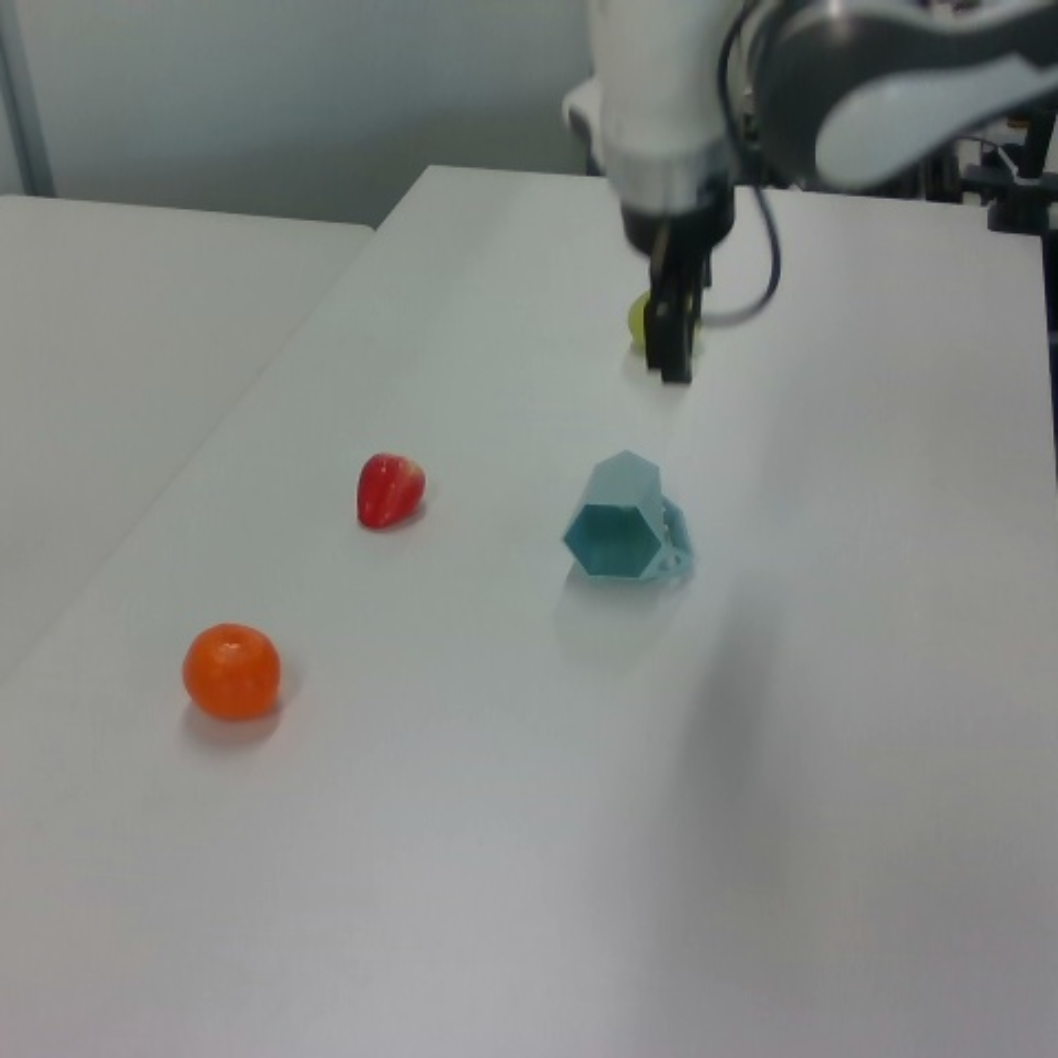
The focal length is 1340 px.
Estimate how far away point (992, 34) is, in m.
0.69
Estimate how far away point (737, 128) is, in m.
0.83
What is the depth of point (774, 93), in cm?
72.0
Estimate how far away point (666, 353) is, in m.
0.94
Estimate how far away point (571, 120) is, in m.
0.91
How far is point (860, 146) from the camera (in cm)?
70.7
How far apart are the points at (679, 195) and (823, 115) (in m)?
0.15
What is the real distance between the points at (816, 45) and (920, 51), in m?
0.05
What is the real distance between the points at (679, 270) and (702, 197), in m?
0.07
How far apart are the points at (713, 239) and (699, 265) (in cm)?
3.9
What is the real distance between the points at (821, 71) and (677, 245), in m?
0.20
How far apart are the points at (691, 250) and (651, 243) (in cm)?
2.6
